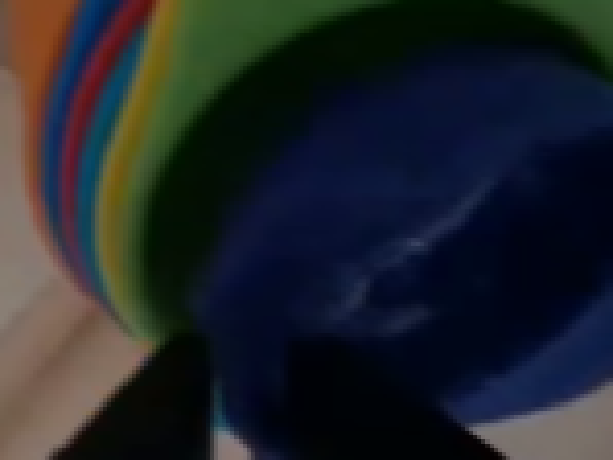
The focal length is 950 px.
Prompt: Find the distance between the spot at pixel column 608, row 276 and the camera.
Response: 11.2cm

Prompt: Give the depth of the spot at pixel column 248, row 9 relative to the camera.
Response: 8.9cm

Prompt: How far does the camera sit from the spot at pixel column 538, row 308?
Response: 11.5cm

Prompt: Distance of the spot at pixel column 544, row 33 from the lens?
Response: 10.2cm

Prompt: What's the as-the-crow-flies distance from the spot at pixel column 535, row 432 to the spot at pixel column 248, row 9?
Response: 23.5cm

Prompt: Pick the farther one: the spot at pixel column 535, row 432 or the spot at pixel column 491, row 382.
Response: the spot at pixel column 535, row 432

